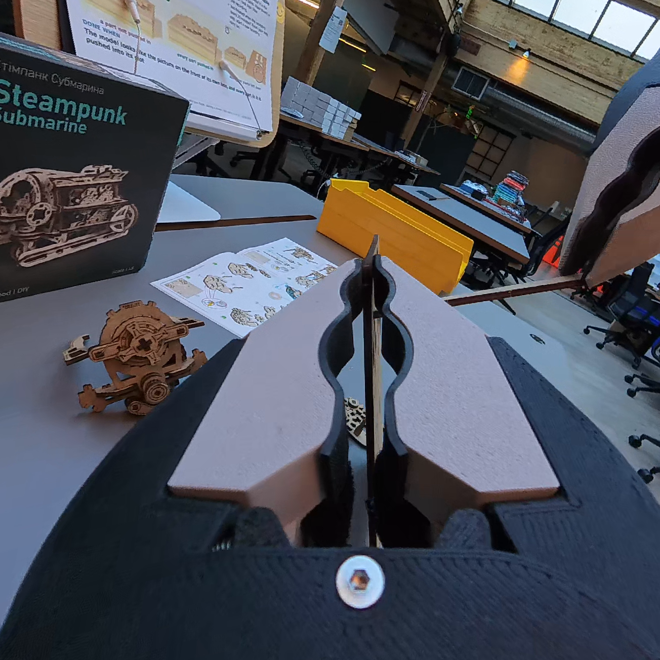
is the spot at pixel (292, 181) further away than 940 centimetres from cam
no

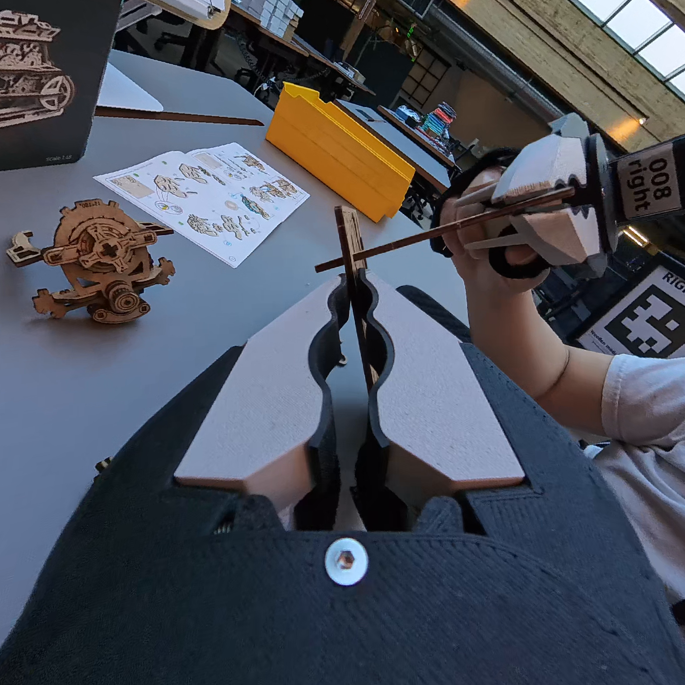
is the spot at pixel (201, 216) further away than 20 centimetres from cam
yes

